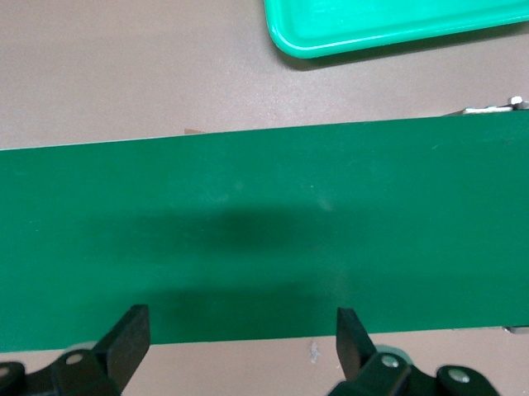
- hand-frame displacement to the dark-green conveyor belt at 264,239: 10 mm right, 26 mm up, 57 mm forward
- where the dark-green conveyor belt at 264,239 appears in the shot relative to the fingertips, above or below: Above
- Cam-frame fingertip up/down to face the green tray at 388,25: Up
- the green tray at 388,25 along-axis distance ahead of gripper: 122 mm
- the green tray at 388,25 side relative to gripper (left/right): Right
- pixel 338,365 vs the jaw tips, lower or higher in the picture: Lower
